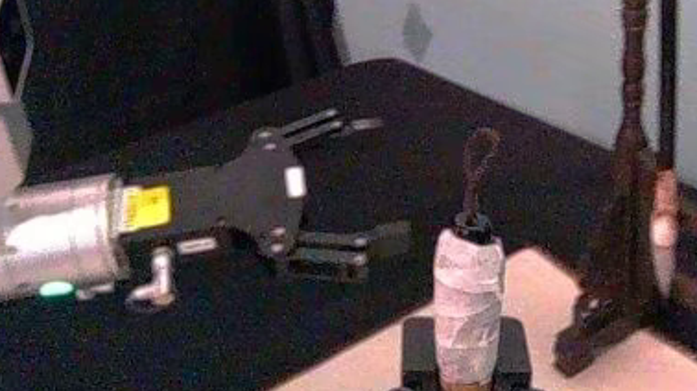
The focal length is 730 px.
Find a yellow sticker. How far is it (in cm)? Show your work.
Location: (144, 203)
Opposite edges: (124, 209), (170, 209)
Span in pixels = 170 - 124 = 46 px
True span ~ 2.4 cm
Depth = focal length * true span / span in pixels = 730 * 2.4 / 46 = 38.1 cm
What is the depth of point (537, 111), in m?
0.718
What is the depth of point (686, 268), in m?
0.411
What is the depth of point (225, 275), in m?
0.567
